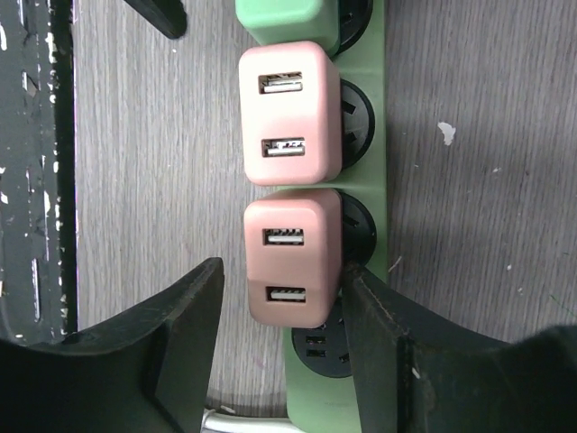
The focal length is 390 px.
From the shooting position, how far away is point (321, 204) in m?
0.123

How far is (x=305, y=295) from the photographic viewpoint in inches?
4.89

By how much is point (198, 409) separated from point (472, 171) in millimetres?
146

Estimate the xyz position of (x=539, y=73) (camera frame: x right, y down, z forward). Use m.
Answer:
(0.106, -0.060, 0.163)

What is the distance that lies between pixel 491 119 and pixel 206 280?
13.9 centimetres

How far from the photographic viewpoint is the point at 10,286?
9.18 inches

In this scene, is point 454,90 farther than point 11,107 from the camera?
No

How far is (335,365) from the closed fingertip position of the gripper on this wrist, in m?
0.054

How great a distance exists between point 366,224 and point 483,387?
0.372 feet

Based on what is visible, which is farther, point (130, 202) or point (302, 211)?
point (130, 202)

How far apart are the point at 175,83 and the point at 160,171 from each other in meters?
0.045

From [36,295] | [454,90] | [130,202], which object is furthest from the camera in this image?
[36,295]

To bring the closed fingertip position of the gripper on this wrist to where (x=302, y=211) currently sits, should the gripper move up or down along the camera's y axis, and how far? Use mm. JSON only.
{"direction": "up", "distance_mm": 21}

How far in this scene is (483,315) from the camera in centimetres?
18.2

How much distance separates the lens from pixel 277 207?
0.395ft

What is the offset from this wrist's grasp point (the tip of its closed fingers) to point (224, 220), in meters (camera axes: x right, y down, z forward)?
(-0.029, -0.018, 0.052)

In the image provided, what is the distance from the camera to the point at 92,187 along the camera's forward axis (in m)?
0.213

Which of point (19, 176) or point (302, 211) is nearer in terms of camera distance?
point (302, 211)

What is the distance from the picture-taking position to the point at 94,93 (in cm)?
20.5

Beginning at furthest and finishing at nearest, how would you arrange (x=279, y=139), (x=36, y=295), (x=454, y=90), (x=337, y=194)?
(x=36, y=295) > (x=454, y=90) > (x=337, y=194) > (x=279, y=139)

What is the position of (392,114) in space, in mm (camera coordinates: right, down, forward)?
(47, -46, 177)

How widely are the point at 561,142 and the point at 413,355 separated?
5.91 inches

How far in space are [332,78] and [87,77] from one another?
14.8 cm

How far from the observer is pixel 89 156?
211 millimetres

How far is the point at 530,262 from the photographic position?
175 millimetres

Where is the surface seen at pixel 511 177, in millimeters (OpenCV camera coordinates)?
(98, -17, 171)

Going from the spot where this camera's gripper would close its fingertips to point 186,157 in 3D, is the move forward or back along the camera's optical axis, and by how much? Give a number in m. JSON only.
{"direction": "forward", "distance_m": 0.051}
